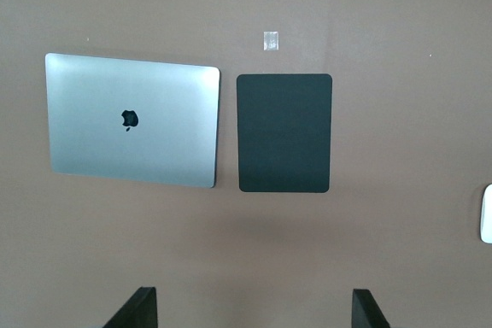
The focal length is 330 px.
Which half of the picture (left or right) would you mask so that the silver laptop stays visible? Return JSON.
Answer:
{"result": "right"}
Would the silver laptop mostly fit inside a crop of the image's left half? Return JSON.
Answer:
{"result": "yes"}
